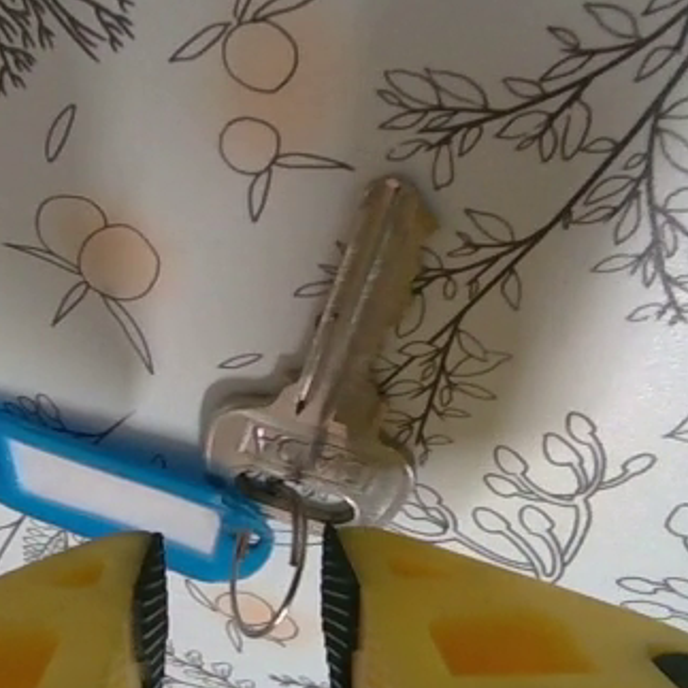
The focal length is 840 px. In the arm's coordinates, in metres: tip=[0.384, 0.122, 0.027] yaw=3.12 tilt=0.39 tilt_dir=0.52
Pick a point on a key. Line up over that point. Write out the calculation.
Key: pixel (305, 448)
Spot straight below the gripper: (279, 469)
Offset right in the image: about 0.003 m
Offset up in the image: about 0.005 m
Image right, in the arm's axes = (cos(yaw), sin(yaw)) = (cos(3.12), sin(3.12)) = (-1.000, 0.022)
Image up, in the arm's axes = (-sin(yaw), cos(yaw)) = (-0.022, -1.000)
Move = offset right * image right + offset up * image up = 0.003 * (-1.000, 0.022) + 0.005 * (-0.022, -1.000) = (-0.003, -0.005) m
New position = tip + move = (0.384, 0.122) + (-0.003, -0.005) = (0.381, 0.117) m
Length of the move = sqrt((-0.003)^2 + (-0.005)^2) = 0.006 m
Lined up before moving (within 0.02 m)? 0.006 < 0.02, so yes
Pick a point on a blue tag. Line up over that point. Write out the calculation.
Blue tag: pixel (73, 482)
Spot straight below the gripper: (279, 469)
Offset right in the image: about -0.030 m
Offset up in the image: about -0.013 m
Image right, in the arm's axes = (cos(yaw), sin(yaw)) = (cos(3.12), sin(3.12)) = (-1.000, 0.022)
Image up, in the arm's axes = (-sin(yaw), cos(yaw)) = (-0.022, -1.000)
Move = offset right * image right + offset up * image up = -0.030 * (-1.000, 0.022) + (-0.013) * (-0.022, -1.000) = (0.030, 0.012) m
New position = tip + move = (0.384, 0.122) + (0.030, 0.012) = (0.414, 0.134) m
Length of the move = sqrt(0.030^2 + 0.012^2) = 0.032 m
Lined up before moving (within 0.02 m)? 0.032 >= 0.02, so no
